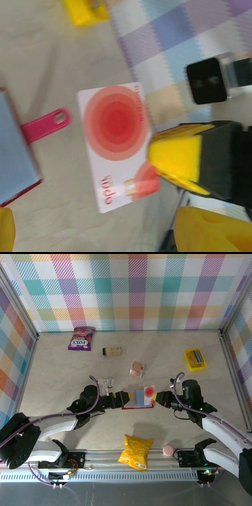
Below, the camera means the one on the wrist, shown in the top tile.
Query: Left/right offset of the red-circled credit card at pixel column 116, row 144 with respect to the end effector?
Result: Right by 1.7 cm
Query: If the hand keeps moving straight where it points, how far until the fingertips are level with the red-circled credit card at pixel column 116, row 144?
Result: 9.0 cm
